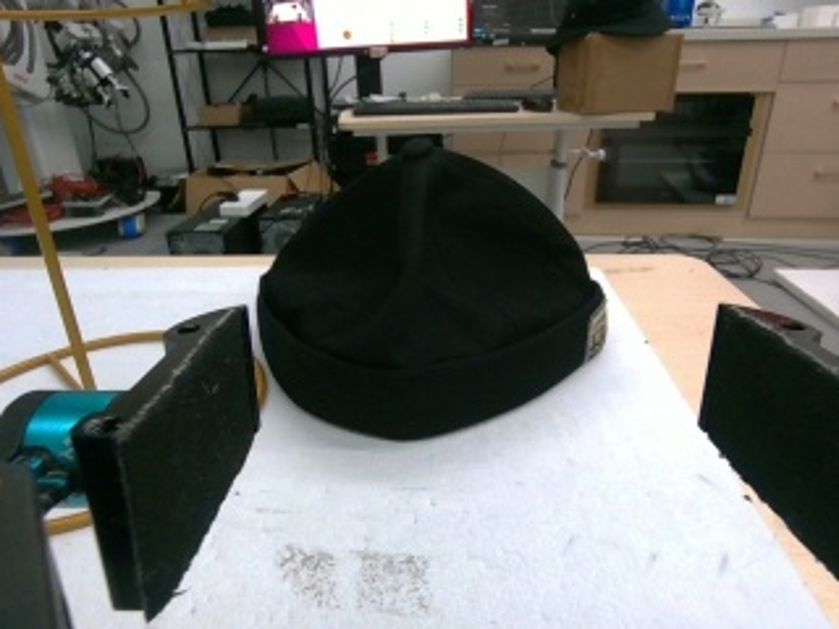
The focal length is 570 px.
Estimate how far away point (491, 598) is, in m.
0.180
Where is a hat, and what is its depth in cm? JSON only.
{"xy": [433, 300], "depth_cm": 27.3}
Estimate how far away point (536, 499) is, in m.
0.219
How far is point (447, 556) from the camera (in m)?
0.195
